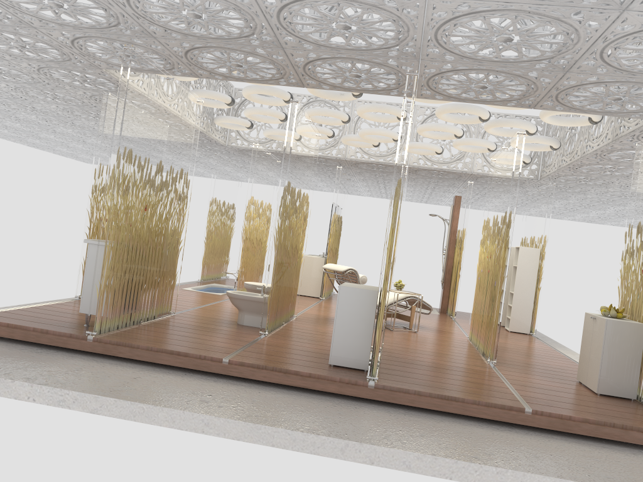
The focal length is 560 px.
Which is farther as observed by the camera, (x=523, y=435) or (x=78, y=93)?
(x=78, y=93)

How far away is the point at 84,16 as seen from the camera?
16.0 feet

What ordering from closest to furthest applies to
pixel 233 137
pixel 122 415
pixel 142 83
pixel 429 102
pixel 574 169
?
pixel 122 415 < pixel 142 83 < pixel 429 102 < pixel 574 169 < pixel 233 137

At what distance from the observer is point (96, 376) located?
4321 millimetres

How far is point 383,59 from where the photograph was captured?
16.4 feet

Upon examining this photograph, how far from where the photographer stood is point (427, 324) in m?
9.10

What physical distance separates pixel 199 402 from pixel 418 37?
3236 mm

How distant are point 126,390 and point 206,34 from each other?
308 cm

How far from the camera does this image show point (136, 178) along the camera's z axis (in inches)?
208

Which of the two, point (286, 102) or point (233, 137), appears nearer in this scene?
point (286, 102)

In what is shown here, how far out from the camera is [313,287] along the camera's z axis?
36.1 feet

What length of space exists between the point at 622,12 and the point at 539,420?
2.97 m

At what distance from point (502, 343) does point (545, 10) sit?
534 cm

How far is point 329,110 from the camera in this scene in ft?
27.4

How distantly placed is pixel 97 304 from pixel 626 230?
214 inches

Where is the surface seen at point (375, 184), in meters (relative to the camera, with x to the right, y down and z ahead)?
(1.40, -1.48, 14.49)

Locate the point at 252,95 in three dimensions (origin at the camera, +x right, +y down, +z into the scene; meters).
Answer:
(-0.99, -2.09, 7.98)

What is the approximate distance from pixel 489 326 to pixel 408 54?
3230 millimetres

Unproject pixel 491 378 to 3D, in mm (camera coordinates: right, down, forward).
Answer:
(1658, 1335, 5417)

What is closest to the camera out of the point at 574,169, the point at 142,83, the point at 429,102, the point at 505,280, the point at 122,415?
the point at 122,415

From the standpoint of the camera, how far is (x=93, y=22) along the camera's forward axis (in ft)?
16.7

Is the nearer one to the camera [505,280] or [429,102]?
[505,280]

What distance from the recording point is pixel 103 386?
4089 mm
